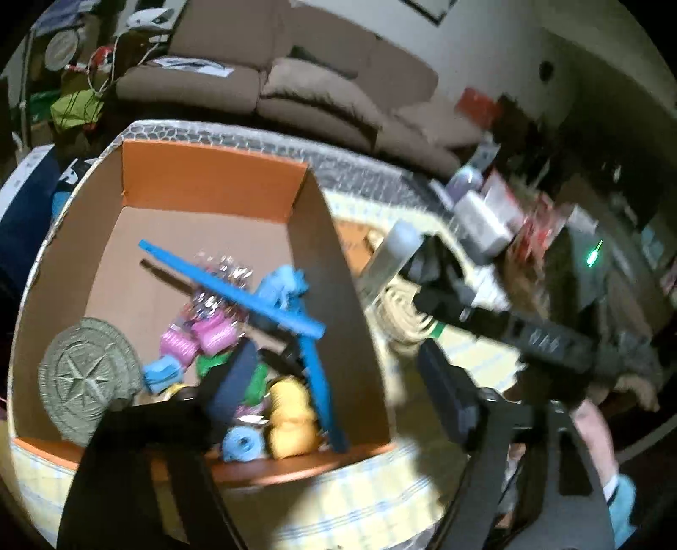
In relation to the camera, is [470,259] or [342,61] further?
[342,61]

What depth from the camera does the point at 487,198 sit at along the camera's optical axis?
624 millimetres

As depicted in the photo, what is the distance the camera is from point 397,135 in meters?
1.15

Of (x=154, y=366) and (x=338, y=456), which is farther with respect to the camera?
(x=154, y=366)

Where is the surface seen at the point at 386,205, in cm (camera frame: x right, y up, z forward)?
(10.6, 14.3, 53.7)

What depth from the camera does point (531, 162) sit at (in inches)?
85.56

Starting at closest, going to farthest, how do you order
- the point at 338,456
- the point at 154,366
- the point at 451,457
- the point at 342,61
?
1. the point at 338,456
2. the point at 154,366
3. the point at 451,457
4. the point at 342,61

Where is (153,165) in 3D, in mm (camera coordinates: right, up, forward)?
(-207, 121, 223)

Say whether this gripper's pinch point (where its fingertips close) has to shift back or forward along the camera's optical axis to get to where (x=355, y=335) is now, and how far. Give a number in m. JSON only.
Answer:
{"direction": "forward", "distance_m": 0.065}

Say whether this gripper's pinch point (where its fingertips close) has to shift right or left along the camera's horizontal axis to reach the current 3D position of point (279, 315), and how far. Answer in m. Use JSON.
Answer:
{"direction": "left", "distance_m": 0.049}

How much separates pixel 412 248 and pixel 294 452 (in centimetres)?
20.8

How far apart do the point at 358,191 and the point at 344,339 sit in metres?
0.39

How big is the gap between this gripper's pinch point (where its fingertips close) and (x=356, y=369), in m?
0.07

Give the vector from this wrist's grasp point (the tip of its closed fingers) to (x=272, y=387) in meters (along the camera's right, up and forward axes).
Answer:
(-0.048, -0.051, 0.047)

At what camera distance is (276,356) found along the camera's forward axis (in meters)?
0.20

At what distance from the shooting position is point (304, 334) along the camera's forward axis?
0.736 feet

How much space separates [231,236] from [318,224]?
0.11m

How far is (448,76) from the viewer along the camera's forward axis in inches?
61.60

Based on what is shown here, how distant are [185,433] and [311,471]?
0.08 m

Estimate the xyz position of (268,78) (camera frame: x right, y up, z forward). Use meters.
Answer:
(-0.258, 0.739, 0.768)

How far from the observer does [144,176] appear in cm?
22.7

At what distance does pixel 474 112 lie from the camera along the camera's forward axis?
67.49 inches

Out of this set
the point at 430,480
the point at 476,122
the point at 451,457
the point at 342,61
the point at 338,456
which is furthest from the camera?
the point at 476,122

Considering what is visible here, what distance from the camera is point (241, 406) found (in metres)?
0.17

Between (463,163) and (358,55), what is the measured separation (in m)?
0.97

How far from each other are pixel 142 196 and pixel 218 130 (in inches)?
11.57
